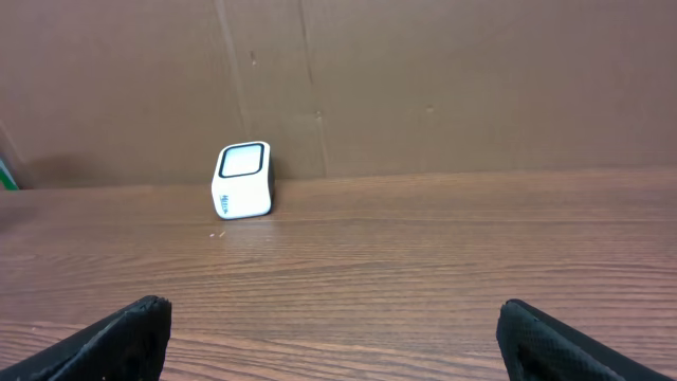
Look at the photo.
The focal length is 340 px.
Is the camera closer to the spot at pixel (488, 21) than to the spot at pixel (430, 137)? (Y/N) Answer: Y
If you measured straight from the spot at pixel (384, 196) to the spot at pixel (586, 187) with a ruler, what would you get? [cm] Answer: 29.5
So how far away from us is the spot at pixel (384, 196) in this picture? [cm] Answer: 55.8
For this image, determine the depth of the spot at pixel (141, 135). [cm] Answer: 72.1
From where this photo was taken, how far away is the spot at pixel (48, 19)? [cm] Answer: 65.7
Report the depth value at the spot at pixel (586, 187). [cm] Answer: 49.9
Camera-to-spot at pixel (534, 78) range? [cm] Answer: 51.3
